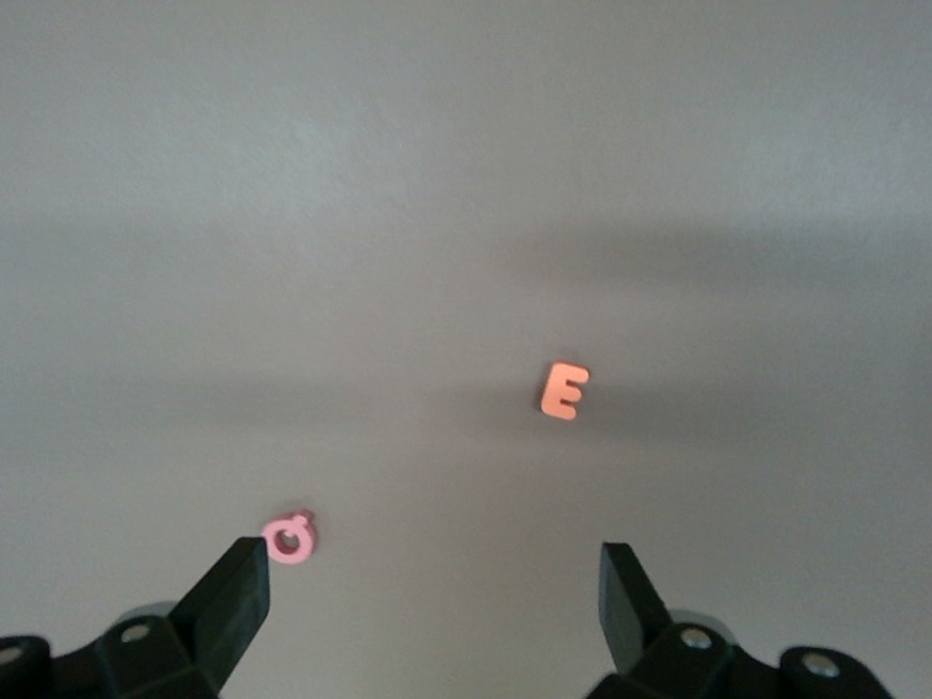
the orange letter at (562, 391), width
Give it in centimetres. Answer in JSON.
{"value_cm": 2.2}

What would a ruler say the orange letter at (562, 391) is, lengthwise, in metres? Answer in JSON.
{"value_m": 0.033}

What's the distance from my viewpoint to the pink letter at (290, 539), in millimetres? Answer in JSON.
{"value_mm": 369}

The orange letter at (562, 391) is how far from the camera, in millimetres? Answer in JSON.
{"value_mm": 324}

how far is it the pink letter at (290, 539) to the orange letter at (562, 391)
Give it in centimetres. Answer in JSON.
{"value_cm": 20.3}

